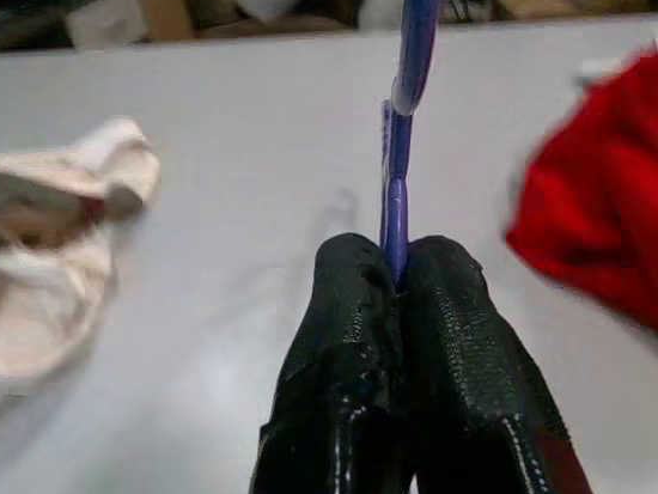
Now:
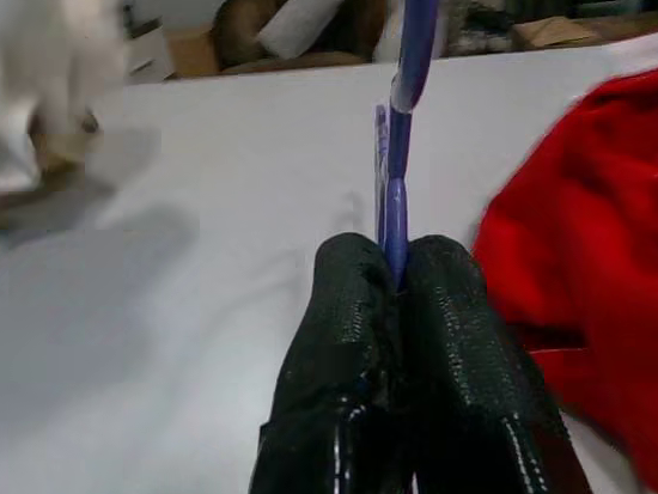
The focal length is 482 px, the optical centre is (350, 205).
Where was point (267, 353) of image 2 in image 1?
hidden
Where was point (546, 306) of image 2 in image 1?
[595, 238]
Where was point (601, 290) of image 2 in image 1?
[653, 219]
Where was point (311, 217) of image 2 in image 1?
[365, 172]
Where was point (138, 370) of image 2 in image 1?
[251, 299]
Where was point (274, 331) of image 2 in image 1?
hidden
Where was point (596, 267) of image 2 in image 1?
[648, 202]
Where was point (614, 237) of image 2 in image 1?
out of view
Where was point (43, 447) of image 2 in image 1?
[191, 359]
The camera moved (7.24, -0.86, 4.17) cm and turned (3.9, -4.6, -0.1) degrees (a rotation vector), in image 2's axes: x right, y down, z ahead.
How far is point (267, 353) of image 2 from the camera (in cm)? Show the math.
Same point in image 1: hidden, so can't triangulate
Estimated depth: about 24.6 cm
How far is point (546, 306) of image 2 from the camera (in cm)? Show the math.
Same point in image 1: (595, 238)
Lens distortion: small
With the camera's turn undone = (595, 238) rotated by (-3.9, 4.6, 0.1) degrees = (648, 274)
Disparity in x = 648 - 546 = 102 px
Pixels from centre = 648 - 350 = 298 px
Depth = (focal length * move right - pixels from centre * move ahead) / disparity = (482 * 7.24 - 298 * 4.17) / 102 = (3489.68 - 1242.66) / 102 = 2247.02 / 102 = 22.0 cm
